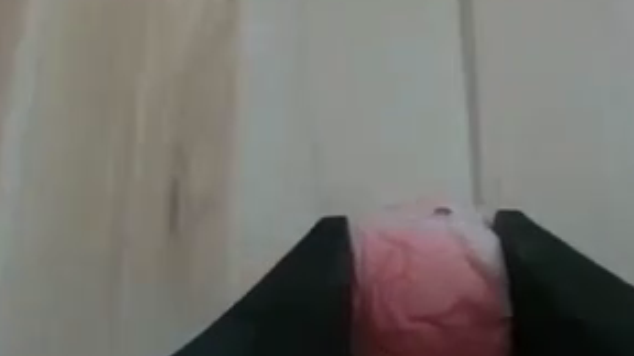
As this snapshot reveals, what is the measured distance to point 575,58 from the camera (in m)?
0.133

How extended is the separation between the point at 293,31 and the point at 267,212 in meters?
0.037

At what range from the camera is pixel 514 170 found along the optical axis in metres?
0.127

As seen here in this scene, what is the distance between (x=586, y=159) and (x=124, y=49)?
90 mm

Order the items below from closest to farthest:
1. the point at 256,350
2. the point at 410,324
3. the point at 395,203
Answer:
1. the point at 256,350
2. the point at 410,324
3. the point at 395,203

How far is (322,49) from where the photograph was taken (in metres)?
0.137

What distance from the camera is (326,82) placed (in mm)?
135

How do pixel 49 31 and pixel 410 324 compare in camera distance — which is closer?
pixel 410 324

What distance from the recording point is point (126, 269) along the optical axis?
0.126 m

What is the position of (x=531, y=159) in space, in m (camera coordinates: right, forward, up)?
(0.039, 0.127, 0.003)

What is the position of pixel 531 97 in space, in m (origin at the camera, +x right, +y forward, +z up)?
(0.040, 0.131, 0.015)

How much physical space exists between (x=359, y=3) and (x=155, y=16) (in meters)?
0.041

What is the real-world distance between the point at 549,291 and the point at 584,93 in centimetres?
6.4

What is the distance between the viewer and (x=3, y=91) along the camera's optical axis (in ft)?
0.456

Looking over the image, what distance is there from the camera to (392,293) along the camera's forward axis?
92 millimetres

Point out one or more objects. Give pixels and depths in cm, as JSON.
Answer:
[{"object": "pink ball", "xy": [428, 302], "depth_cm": 9.1}, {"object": "bench", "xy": [82, 53], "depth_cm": 14.1}]

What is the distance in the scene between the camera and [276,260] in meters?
0.125

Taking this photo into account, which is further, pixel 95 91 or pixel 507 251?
pixel 95 91
